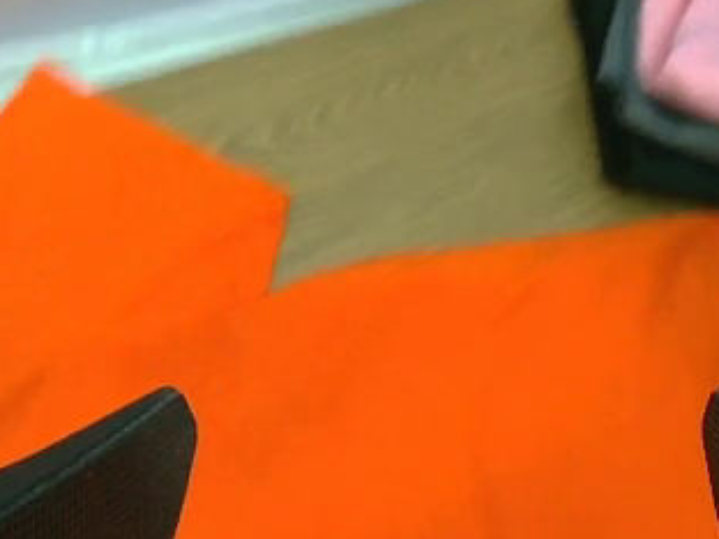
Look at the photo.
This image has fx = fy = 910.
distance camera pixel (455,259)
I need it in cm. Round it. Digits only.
52
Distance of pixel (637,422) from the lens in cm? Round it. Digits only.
50
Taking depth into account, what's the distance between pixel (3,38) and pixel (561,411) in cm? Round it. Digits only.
36
